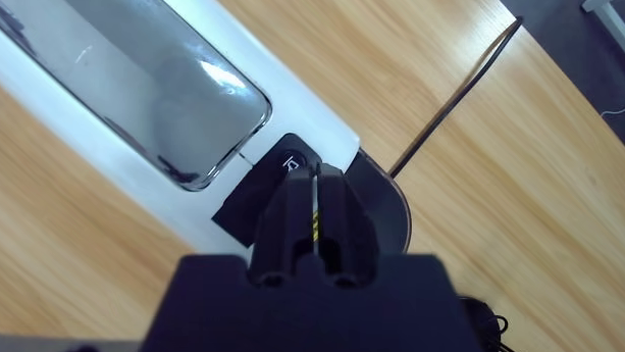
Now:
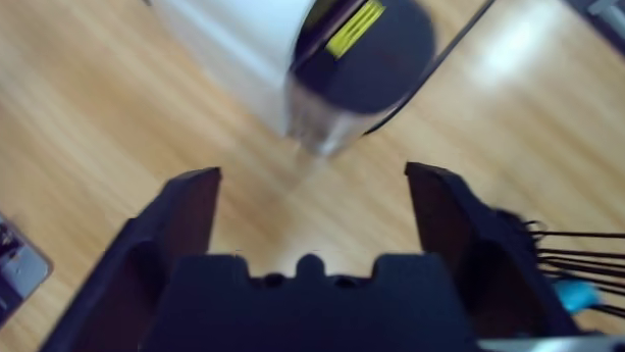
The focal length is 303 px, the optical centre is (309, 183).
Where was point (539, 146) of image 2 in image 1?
[512, 231]
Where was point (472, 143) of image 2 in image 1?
[445, 230]
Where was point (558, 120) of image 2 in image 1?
[534, 203]
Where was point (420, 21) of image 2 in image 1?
[389, 211]
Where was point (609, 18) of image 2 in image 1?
[601, 17]
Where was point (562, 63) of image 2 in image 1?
[545, 140]
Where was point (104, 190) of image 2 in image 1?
[56, 295]
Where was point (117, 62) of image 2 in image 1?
[58, 150]
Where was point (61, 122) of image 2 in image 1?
[2, 221]
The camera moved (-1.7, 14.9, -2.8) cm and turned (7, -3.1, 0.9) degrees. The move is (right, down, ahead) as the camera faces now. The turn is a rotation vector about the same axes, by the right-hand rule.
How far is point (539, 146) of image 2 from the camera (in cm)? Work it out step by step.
Match in image 1: (512, 231)
Lens distortion: small
Corrected for the turn = (512, 231) rotated by (-7, 3.1, -0.9) degrees = (544, 269)
Disparity in y = 269 - 146 = 123 px
Pixels from centre = 269 - 183 = 86 px
Depth = (focal length * move down - pixels from centre * move ahead) / disparity = (303 * 14.9 - 86 * (-2.8)) / 123 = (4514.7 - (-240.8)) / 123 = 4755.5 / 123 = 38.7 cm
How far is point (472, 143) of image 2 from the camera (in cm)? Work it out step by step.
Match in image 1: (445, 230)
Lens distortion: small
Corrected for the turn = (445, 230) rotated by (-7, 3.1, -0.9) degrees = (470, 268)
Disparity in y = 268 - 143 = 125 px
Pixels from centre = 268 - 183 = 85 px
Depth = (focal length * move down - pixels from centre * move ahead) / disparity = (303 * 14.9 - 85 * (-2.8)) / 125 = (4514.7 - (-238)) / 125 = 4752.7 / 125 = 38.0 cm
